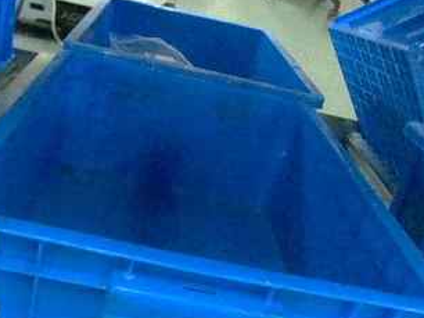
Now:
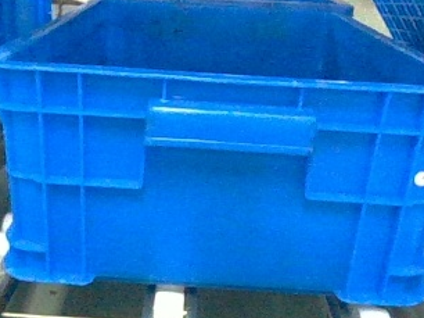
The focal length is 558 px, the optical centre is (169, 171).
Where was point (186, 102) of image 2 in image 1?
[151, 280]
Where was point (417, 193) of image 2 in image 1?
out of view
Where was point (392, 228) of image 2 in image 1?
out of view
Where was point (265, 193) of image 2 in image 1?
out of view
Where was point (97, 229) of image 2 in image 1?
out of view
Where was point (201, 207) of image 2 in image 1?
out of view
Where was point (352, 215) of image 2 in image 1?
out of view
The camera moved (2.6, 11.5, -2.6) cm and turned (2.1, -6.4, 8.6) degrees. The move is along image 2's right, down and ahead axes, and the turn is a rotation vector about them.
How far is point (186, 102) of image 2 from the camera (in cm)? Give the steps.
Same point in image 1: (151, 280)
Lens distortion: small
Corrected for the turn = (151, 280) rotated by (-2.1, 6.4, -8.6) degrees = (232, 299)
Shift in y = 299 - 102 = 197 px
Pixels from centre = 299 - 171 = 128 px
Depth = (focal length * move down - pixels from centre * move ahead) / shift = (558 * 11.5 - 128 * (-2.6)) / 197 = (6417 - (-332.8)) / 197 = 6749.8 / 197 = 34.3 cm
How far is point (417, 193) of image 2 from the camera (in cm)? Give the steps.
Same point in image 1: out of view, so can't triangulate
Depth: about 36.8 cm
